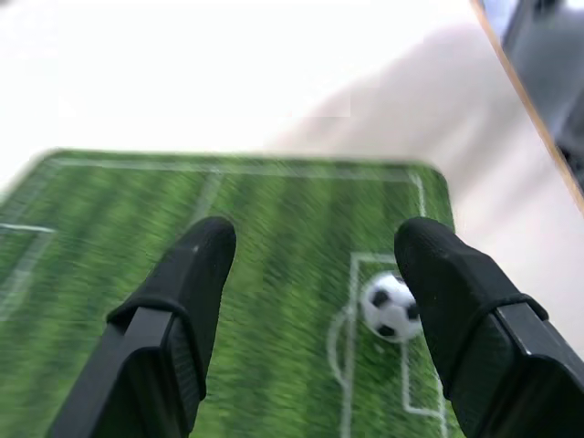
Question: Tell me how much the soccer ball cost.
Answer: The photo can't show what the ball cost, so I can't tell.

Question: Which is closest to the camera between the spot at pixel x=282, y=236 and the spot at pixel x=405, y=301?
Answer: The spot at pixel x=405, y=301

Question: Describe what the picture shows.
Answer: Two dark gripper fingers reach over a green mat marked like a soccer field, with a small black and white soccer ball partly behind the right finger and a pale surface around the mat.

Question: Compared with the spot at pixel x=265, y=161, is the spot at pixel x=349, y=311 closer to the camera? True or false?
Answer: True

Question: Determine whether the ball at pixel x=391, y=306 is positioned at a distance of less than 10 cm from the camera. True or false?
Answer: False

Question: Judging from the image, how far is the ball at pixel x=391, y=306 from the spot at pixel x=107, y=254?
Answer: Around 15.5 cm

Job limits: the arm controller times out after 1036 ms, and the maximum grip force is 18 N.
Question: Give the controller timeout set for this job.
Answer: The controller timeout is 1036 ms.

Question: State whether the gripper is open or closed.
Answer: It is open.

